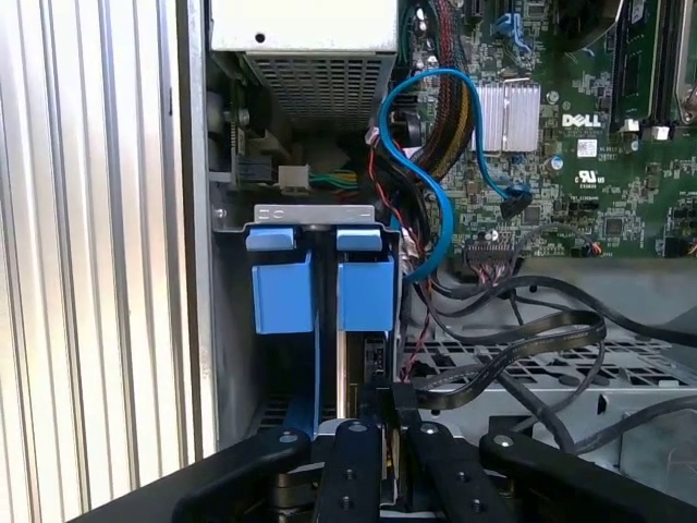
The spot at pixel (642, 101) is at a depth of 26 centimetres.
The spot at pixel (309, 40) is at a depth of 14 centimetres.
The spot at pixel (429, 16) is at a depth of 22 centimetres.
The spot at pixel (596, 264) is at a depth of 31 centimetres.
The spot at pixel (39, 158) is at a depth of 31 centimetres.
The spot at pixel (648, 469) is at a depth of 21 centimetres.
